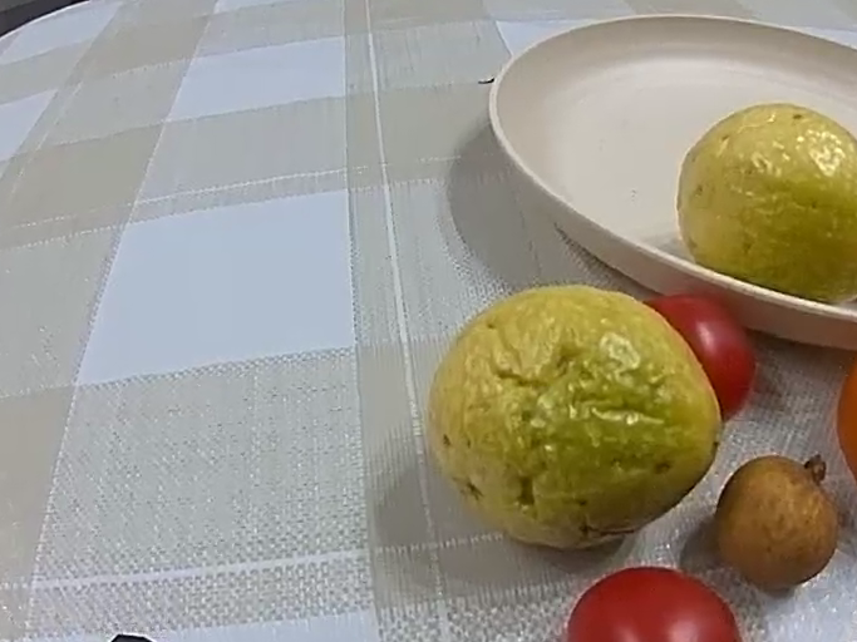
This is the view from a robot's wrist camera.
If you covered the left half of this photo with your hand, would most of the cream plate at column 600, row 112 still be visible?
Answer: Yes
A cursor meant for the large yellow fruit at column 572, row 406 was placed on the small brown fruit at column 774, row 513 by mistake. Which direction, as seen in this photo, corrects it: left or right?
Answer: Left
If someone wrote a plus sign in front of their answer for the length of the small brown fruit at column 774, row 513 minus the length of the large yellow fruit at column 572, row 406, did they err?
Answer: Yes
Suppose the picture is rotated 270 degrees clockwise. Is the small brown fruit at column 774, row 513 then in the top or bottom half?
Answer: Top
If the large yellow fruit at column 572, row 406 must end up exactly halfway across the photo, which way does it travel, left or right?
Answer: Left
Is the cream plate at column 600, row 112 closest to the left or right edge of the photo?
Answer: Right
